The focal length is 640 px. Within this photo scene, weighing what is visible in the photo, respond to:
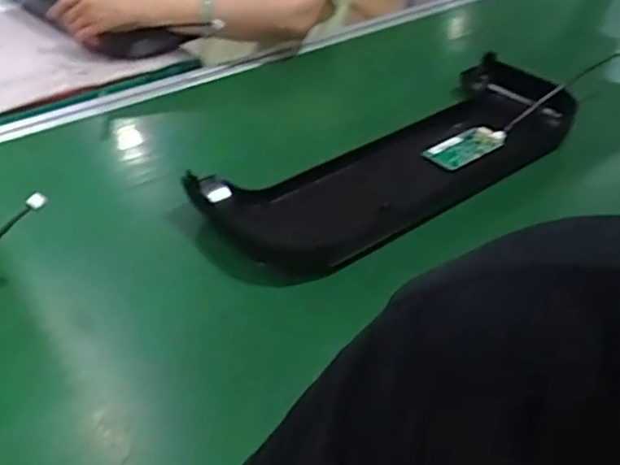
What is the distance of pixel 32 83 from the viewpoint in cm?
91.8

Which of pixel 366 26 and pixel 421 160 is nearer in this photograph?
pixel 421 160

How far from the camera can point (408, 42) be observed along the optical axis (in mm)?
1305

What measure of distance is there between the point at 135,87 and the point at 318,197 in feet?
1.271

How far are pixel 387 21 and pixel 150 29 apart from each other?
0.426m

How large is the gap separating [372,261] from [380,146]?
7.52 inches

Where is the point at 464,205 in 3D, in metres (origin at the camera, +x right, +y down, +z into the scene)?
(0.171, -0.030, 0.712)

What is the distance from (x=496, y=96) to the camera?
894mm

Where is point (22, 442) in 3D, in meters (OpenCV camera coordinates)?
(-0.253, 0.185, 0.566)

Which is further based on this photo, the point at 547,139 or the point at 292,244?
the point at 547,139

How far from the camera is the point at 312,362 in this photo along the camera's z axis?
637mm

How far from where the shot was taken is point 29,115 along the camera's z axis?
2.787 feet

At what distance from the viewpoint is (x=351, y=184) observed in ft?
2.431

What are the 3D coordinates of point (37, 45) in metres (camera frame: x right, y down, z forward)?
(-0.437, -0.299, 1.030)

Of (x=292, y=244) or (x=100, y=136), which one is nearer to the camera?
(x=292, y=244)

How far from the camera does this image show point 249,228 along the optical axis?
67.0cm

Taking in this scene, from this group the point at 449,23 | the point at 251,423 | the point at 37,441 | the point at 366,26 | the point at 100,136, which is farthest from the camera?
the point at 449,23

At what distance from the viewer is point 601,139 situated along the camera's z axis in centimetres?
79.9

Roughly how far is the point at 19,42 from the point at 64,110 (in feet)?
0.850

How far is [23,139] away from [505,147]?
613 mm

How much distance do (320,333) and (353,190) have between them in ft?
0.617

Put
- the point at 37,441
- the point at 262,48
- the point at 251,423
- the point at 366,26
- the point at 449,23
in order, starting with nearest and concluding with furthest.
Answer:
the point at 37,441 → the point at 251,423 → the point at 262,48 → the point at 366,26 → the point at 449,23

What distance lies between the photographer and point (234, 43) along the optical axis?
0.992 metres
